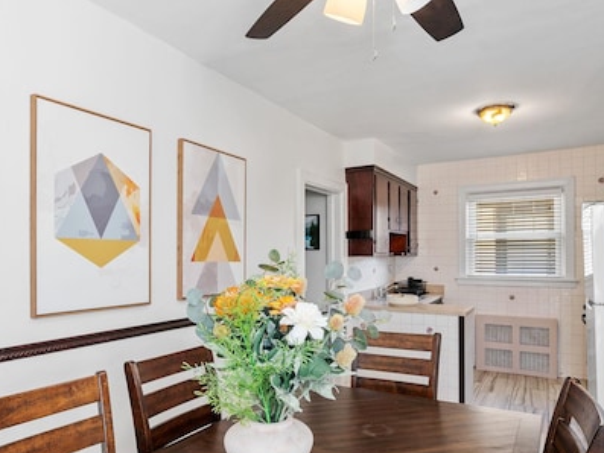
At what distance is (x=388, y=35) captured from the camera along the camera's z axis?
8.28ft

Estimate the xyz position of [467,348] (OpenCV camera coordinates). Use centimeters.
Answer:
(136, 101, 388)

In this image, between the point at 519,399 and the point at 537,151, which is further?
the point at 537,151

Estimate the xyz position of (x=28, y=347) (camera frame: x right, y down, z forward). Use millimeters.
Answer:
(-1094, 485, 1841)

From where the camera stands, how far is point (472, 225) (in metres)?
5.80

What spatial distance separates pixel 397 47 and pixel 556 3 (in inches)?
29.5

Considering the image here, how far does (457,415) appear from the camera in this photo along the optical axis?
1779 mm

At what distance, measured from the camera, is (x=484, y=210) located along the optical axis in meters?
5.77

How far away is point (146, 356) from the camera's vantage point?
7.84 feet

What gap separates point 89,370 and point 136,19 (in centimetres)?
167

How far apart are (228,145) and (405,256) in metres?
3.16

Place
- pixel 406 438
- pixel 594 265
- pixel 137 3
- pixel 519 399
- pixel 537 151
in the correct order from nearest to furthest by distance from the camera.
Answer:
pixel 406 438 < pixel 137 3 < pixel 594 265 < pixel 519 399 < pixel 537 151

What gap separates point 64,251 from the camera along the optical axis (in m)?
1.99

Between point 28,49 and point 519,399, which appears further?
point 519,399

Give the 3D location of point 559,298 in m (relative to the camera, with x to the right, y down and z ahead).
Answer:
(2.83, 0.81, 5.28)

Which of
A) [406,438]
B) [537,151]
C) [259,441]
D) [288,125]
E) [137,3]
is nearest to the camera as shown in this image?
[259,441]

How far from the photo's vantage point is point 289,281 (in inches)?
43.8

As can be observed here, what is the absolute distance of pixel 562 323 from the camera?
17.2 ft

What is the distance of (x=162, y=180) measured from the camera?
8.28 ft

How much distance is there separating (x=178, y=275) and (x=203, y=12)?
1.32m

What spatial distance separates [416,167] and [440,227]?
31.5 inches

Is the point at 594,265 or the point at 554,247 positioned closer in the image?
the point at 594,265

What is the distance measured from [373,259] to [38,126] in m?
3.72
